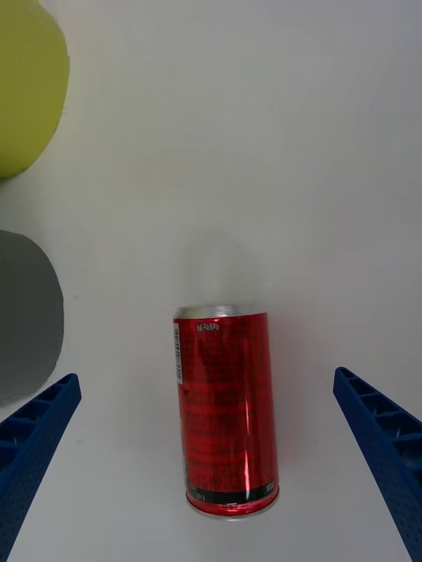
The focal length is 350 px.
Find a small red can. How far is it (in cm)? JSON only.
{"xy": [226, 409], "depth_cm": 16.7}
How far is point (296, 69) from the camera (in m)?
0.199
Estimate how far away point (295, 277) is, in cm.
19.8
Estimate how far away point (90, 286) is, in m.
0.273
